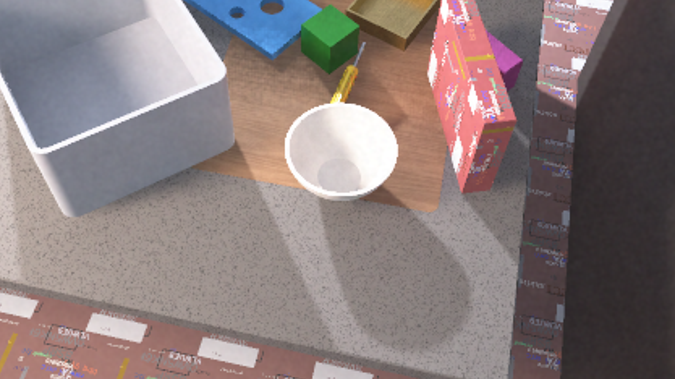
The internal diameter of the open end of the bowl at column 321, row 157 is 12.7 centimeters.
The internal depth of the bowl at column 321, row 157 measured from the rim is 6.5 centimeters.
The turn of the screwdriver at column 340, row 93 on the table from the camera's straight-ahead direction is 16°.
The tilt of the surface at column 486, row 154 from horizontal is 90°.
